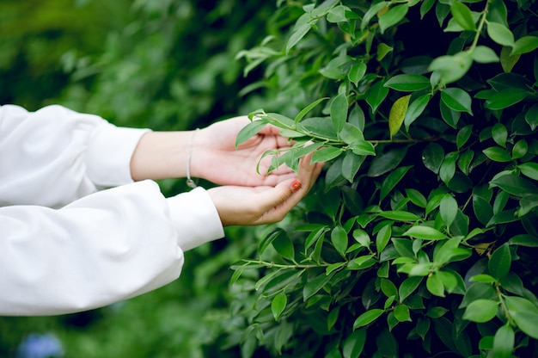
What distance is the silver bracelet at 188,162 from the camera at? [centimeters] About 108.6cm
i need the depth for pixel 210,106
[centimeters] About 146.1cm
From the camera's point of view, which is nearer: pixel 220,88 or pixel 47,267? Pixel 47,267
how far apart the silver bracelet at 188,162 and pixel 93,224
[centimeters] About 21.5cm
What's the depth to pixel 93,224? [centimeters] About 89.6cm
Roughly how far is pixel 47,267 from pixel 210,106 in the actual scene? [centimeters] About 62.8cm
